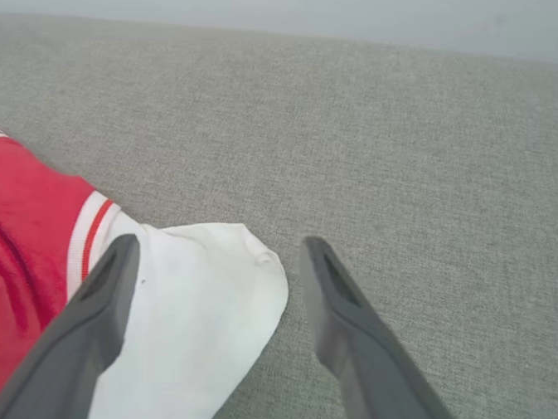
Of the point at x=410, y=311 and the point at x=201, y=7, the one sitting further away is the point at x=201, y=7.
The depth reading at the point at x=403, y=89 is thirty centimetres.
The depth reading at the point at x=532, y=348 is twenty centimetres.
